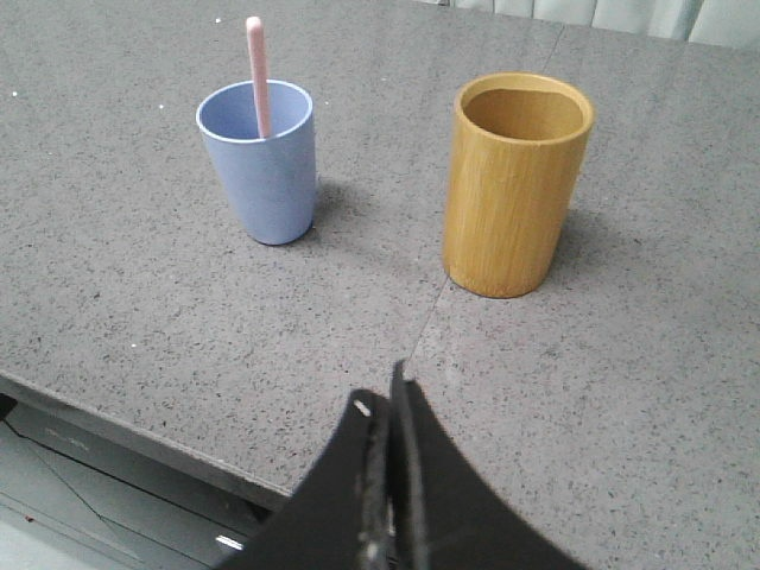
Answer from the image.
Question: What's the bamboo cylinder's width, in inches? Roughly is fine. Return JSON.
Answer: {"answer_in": 3}

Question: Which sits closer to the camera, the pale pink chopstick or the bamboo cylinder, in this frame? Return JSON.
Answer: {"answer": "pale pink chopstick"}

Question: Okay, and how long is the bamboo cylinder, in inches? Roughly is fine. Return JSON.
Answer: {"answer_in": 6}

